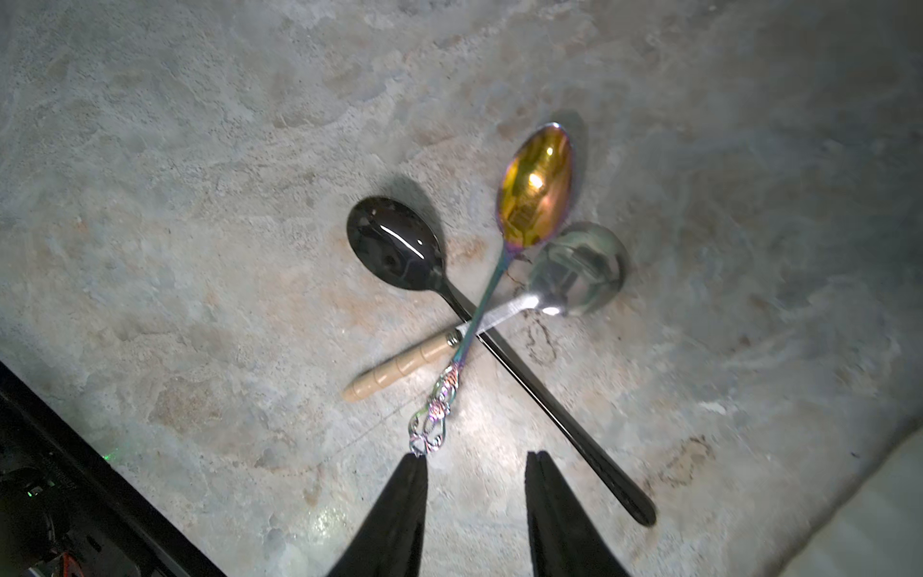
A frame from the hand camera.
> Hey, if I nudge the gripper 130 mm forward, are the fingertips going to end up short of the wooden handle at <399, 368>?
no
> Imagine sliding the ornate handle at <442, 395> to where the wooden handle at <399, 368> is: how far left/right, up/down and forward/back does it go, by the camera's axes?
left 23 mm, up 15 mm, back 3 mm
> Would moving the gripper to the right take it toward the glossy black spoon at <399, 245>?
no
